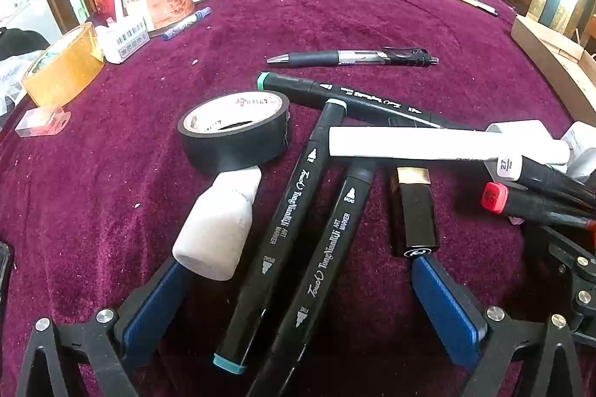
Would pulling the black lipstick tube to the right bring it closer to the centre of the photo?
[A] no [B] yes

A

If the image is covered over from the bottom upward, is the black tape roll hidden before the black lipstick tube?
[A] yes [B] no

B

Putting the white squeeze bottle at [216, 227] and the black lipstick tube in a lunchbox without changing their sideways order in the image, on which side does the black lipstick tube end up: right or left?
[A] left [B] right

B

